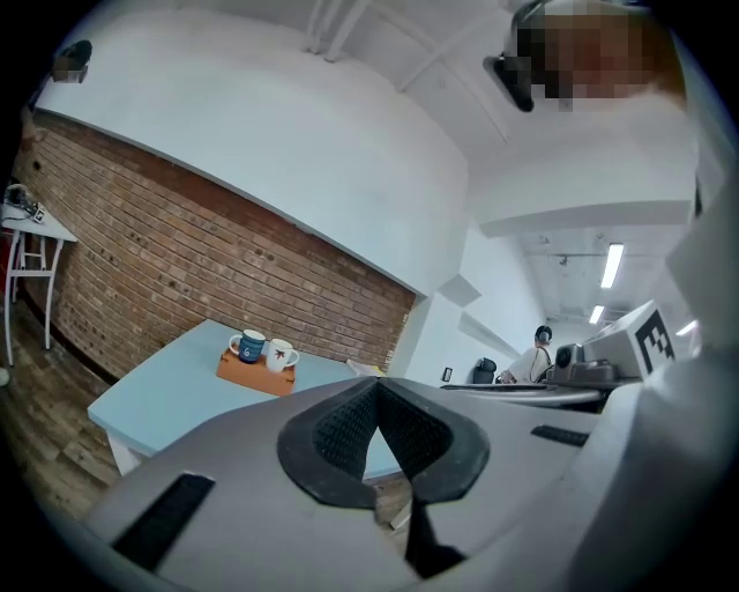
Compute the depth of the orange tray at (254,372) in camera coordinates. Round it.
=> 45 cm
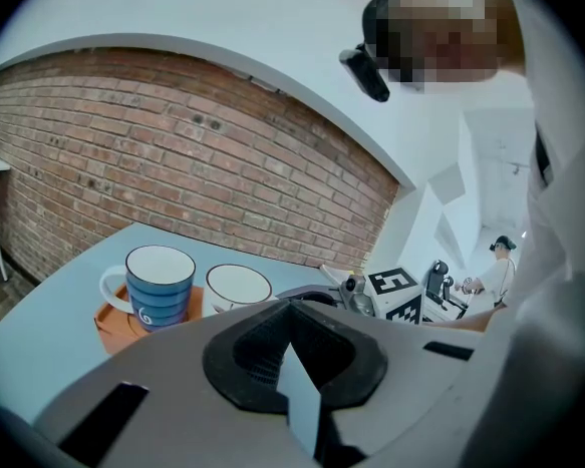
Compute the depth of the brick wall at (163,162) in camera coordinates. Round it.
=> 40 cm
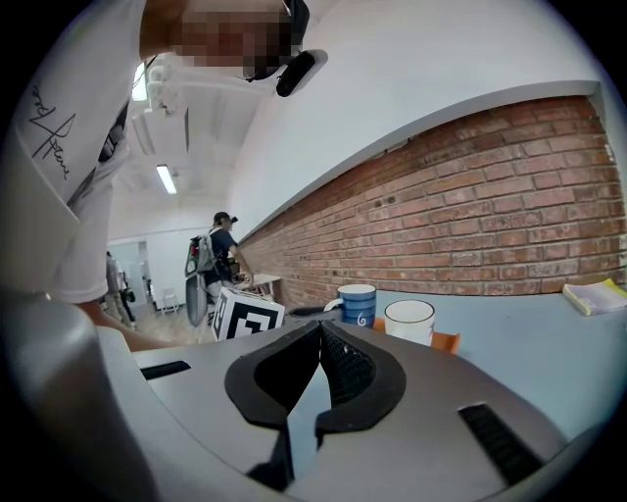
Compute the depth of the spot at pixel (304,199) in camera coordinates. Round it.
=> 114 cm
